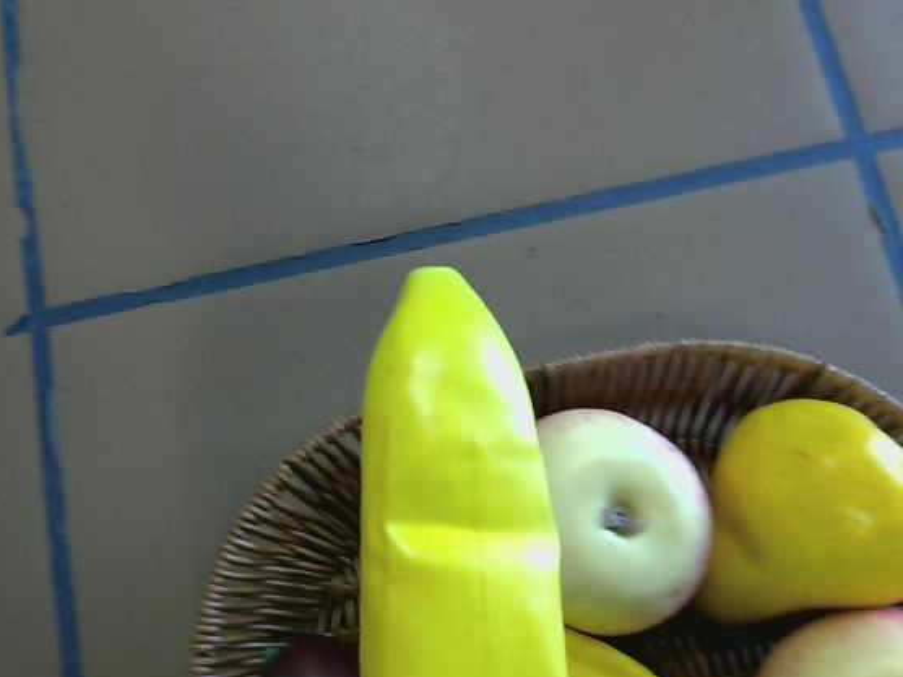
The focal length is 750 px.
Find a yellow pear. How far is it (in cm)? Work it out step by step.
Pixel: (807, 478)
Endpoints: (799, 400), (799, 611)
Size in the image = 611 - 400 = 211 px
Physical size ≈ 7.4 cm
Depth = focal length · physical size / size in the image = 750 · 7.4 / 211 = 26.3 cm
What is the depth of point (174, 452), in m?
0.355
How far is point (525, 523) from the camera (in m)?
0.118
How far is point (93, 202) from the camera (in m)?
0.382
